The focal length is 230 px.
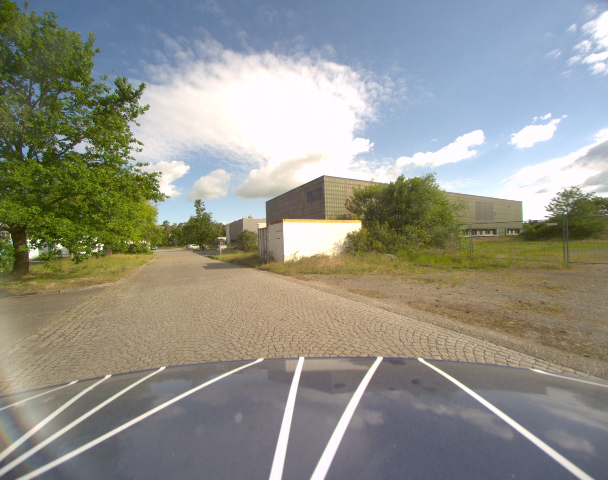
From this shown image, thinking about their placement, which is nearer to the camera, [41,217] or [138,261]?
[41,217]

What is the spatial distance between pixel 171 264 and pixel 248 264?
29.0ft

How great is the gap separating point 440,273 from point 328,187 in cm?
2431

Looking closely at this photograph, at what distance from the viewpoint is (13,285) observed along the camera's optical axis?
917 cm

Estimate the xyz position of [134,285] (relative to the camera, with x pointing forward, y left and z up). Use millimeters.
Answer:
(10150, 7475, -2033)

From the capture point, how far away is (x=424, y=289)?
282 inches

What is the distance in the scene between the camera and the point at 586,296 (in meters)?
5.71

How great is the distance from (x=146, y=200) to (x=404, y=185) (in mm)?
17587

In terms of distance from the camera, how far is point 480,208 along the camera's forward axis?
175 ft

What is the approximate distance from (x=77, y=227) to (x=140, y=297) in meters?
4.55

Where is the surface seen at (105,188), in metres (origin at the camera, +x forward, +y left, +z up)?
(9.80, 8.44, 2.18)

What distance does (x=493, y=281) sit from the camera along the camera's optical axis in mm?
7809

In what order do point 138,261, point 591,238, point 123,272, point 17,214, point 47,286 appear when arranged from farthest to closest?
point 591,238 > point 138,261 > point 123,272 > point 47,286 > point 17,214

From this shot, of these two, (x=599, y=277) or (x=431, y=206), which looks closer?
(x=599, y=277)

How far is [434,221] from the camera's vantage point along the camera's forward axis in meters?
18.0

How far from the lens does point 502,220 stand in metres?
58.4

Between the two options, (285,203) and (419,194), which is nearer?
(419,194)

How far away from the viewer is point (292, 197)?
4088 centimetres

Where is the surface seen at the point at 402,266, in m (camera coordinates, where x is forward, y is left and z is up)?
(11.57, -4.94, -1.35)

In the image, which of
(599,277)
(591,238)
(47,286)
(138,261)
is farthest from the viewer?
(591,238)

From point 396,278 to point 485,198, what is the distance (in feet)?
199

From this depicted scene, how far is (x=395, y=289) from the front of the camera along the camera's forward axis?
7.22 metres

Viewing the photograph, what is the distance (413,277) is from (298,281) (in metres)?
4.39
